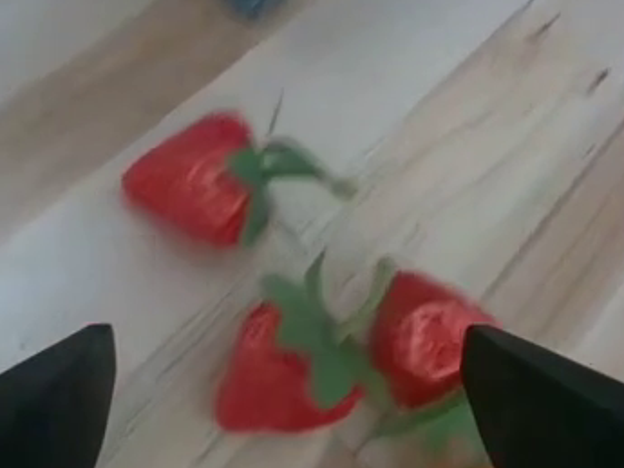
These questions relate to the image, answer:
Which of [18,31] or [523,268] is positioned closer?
[18,31]

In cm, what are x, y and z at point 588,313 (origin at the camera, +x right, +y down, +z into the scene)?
(8.5, 2.5, 19.2)

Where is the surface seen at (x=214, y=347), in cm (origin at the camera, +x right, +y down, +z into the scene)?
(-2.5, 2.9, 14.5)

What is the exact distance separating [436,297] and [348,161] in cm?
4.8

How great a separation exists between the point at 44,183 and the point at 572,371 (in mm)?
119

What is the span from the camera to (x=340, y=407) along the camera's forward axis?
0.13 metres

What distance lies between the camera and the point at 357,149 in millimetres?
173

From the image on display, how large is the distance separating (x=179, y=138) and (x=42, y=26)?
54 millimetres

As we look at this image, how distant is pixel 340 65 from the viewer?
7.00 inches

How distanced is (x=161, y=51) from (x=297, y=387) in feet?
0.32

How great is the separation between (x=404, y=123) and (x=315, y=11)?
0.141 feet

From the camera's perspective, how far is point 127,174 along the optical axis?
5.38 inches

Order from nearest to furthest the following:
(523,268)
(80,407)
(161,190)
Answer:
(80,407)
(161,190)
(523,268)

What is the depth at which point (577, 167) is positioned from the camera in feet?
0.67

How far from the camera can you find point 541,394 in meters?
0.09

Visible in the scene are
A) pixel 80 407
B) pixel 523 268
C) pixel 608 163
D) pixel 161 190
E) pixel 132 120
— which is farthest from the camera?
pixel 608 163

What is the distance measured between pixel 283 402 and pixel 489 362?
0.05m

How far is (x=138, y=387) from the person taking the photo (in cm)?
13.5

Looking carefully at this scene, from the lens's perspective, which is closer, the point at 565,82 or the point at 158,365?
the point at 158,365

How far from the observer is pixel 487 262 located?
18.1 centimetres

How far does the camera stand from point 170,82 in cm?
15.6

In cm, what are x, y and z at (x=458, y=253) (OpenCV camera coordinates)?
(4.2, 0.6, 17.9)
